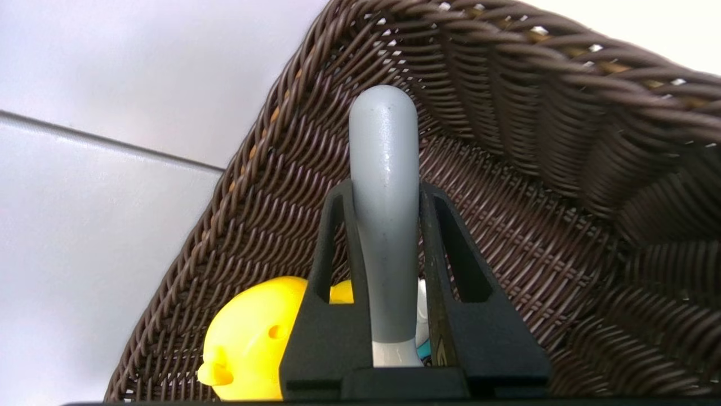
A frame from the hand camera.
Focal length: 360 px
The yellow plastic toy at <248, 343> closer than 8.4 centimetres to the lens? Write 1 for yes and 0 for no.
0

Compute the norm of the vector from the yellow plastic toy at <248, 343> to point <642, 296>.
The estimated distance from point <642, 296> to the yellow plastic toy at <248, 343> is 15.7 centimetres.

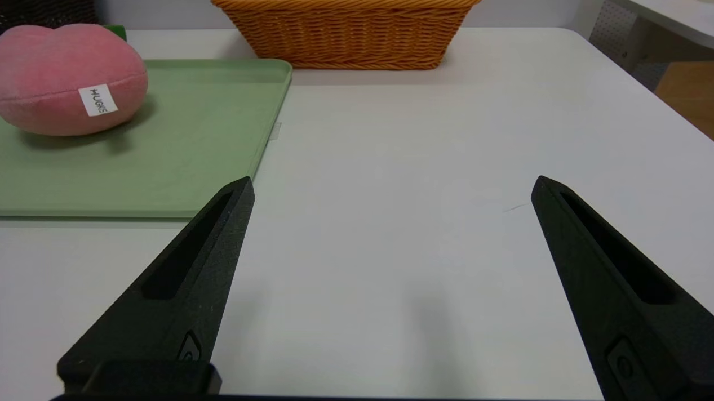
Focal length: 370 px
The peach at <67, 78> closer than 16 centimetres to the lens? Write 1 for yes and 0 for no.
0

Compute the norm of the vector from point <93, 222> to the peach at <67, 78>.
The estimated distance from the peach at <67, 78> to point <93, 222> is 12.2 centimetres.

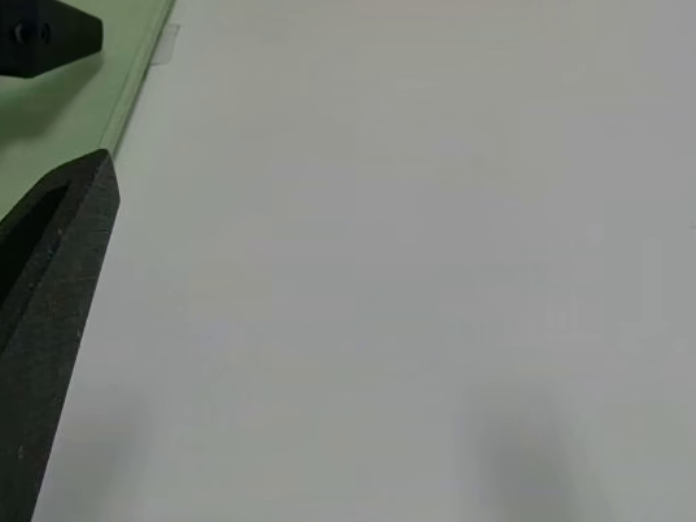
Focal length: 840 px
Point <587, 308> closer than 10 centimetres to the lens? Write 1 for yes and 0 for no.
0

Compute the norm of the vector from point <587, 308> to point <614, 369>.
The estimated distance from point <614, 369> to point <587, 308> is 2.2 centimetres.

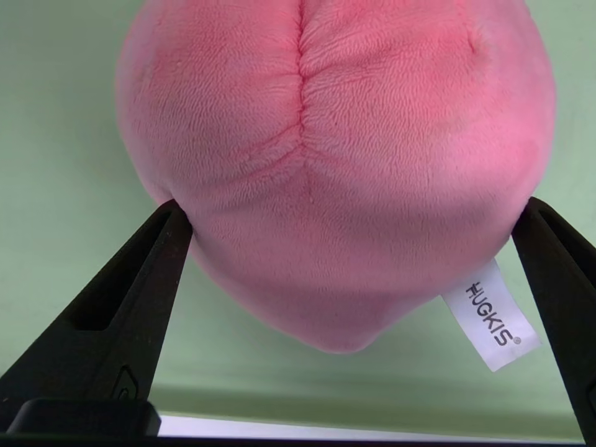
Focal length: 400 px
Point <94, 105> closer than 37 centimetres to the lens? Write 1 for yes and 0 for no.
1

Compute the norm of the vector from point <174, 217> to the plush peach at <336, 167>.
The estimated distance from the plush peach at <336, 167> to point <174, 217> is 4.4 centimetres.

